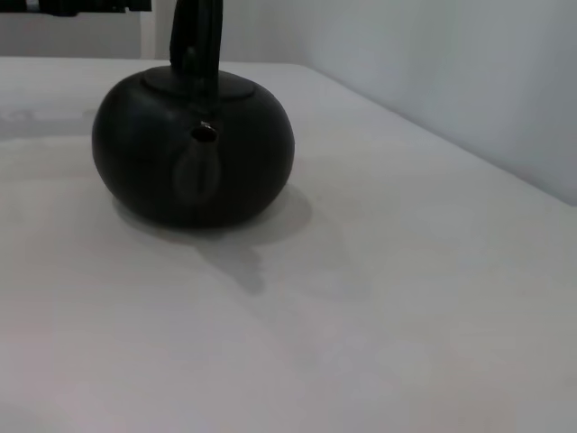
Prompt: what is distance of the teapot @ <194, 149> to the camera
(in meters) Reply in plain English.
Response: The teapot @ <194, 149> appears at a camera distance of 0.273 m.

Prompt: When you look at this picture and think about how far things are from the camera, which would you say is nearer, the spot at pixel <436, 104> or the spot at pixel <334, 294>? Reply in plain English.
Response: Looking at the spot at pixel <436, 104> and the spot at pixel <334, 294>, the camera sits closer to the spot at pixel <334, 294>.

Prompt: Check the photo: how much farther is the spot at pixel <379, 59> than the spot at pixel <235, 363>? (in meters) Reply in plain English.
Response: The spot at pixel <379, 59> is more remote from the camera than the spot at pixel <235, 363> by 0.430 m.

Prompt: Could you check if the spot at pixel <55, 94> is closer to the camera than 1 m? Answer yes or no.
Response: yes

Prompt: is the spot at pixel <43, 330> closer than 0.6 m to the camera
Answer yes or no.
Response: yes

Prompt: Tell me how far it is between the spot at pixel <334, 294> and the teapot @ <194, 149>. (in meters) Reply in plain English.
Response: In the real scene, the spot at pixel <334, 294> and the teapot @ <194, 149> are separated by 0.117 m, point to point.

Prompt: How far would I have to move to get from the spot at pixel <43, 330> to the spot at pixel <436, 104> in a straight line? (in meters) Reply in plain English.
Response: The distance separating the spot at pixel <43, 330> and the spot at pixel <436, 104> is roughly 0.479 m.

Prompt: How far from the camera would you say the spot at pixel <400, 284> is? (in meters) Reply in plain English.
Response: The distance from the camera to the spot at pixel <400, 284> is 0.335 m.

